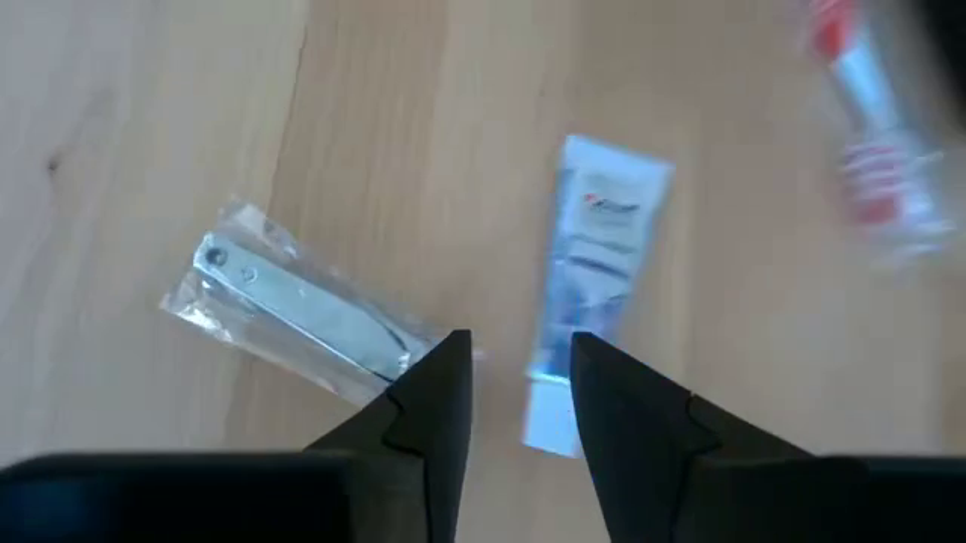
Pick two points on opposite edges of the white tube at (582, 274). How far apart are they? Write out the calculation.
Physical size ≈ 10.2 cm
Edge pixels: (530, 445), (622, 148)
Apparent size = √((622 − 530)² + (445 − 148)²) = 311 px
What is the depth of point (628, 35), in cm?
17.6
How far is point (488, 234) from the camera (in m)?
0.159
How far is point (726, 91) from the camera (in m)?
0.177
